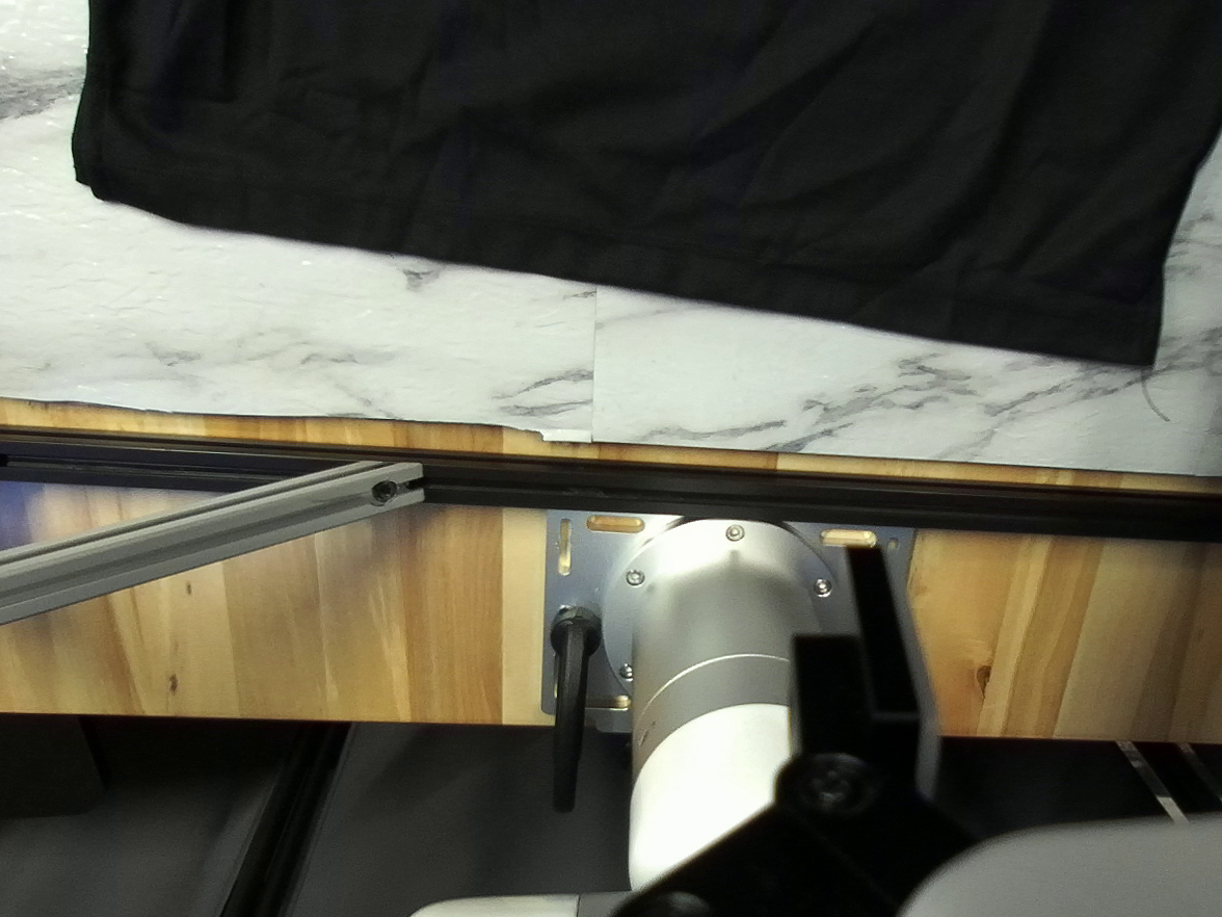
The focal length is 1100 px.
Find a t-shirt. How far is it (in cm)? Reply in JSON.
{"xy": [897, 165], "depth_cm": 47.4}
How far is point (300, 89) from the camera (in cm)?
44.1
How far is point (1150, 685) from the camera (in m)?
0.626
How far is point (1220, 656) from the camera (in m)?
0.622
